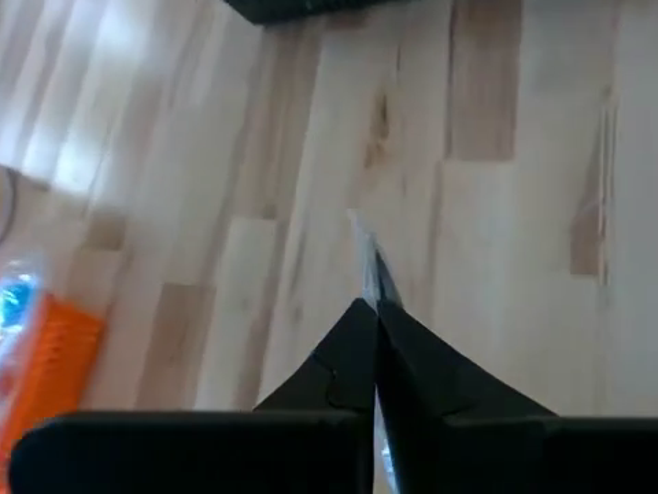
Give the 3D distance separating point (455, 24) and point (446, 133). 8.0 cm
Range to point (289, 240)? 28.7 cm
How far back from the lens is point (106, 349)? 31.0 cm
distance camera point (314, 299) 27.1 cm
How far from the camera would you say point (455, 24) is? 29.0 cm
At what distance from the camera does point (446, 133) appear? 27.2 cm
From this vantage point, how far off is point (288, 231)? 28.9 cm
